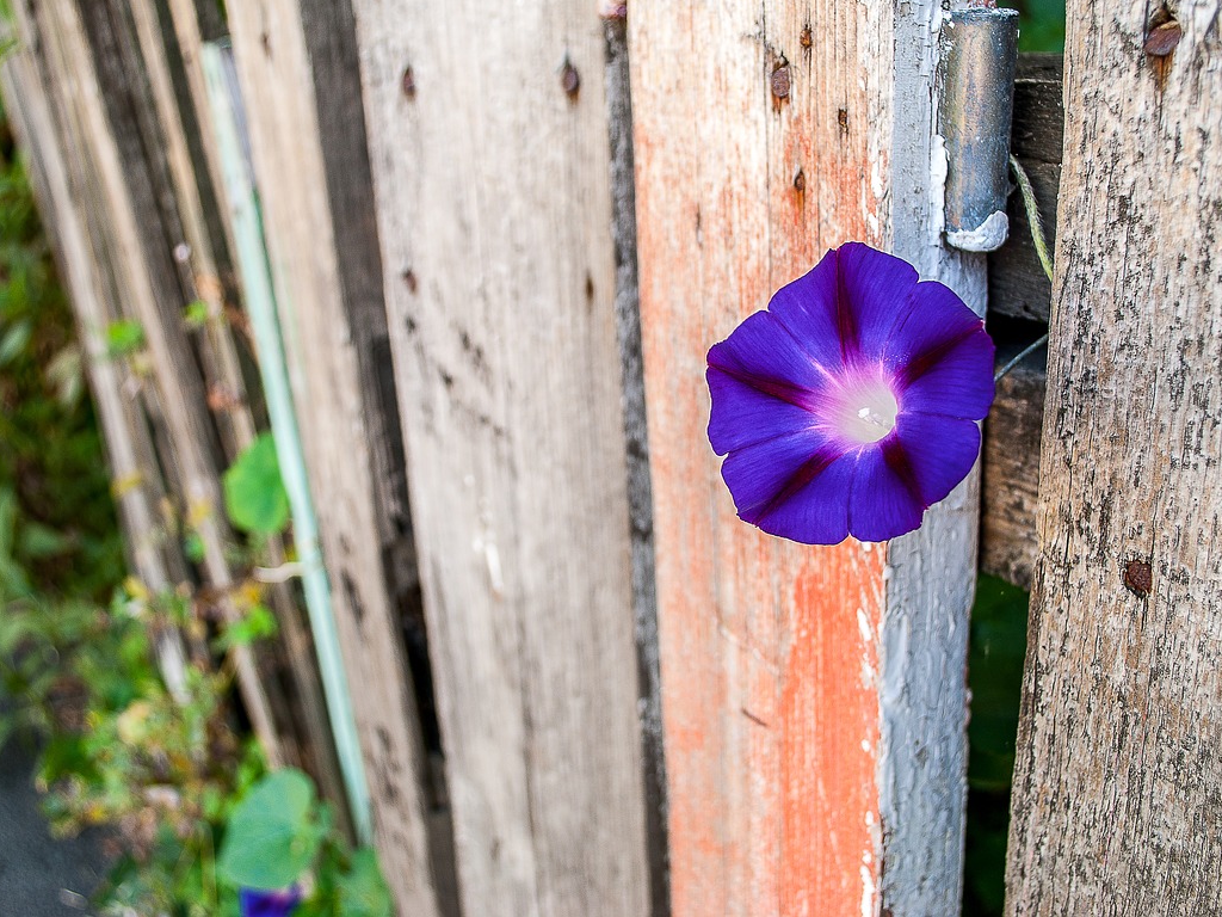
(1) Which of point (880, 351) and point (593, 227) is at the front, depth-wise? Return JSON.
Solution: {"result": "point (880, 351)"}
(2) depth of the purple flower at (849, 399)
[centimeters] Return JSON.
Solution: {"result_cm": 34.6}
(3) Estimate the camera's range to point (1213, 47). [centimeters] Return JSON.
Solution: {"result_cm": 29.7}
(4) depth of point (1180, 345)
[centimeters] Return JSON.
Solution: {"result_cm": 30.9}
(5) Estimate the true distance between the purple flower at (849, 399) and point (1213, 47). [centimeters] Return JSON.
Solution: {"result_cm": 11.4}
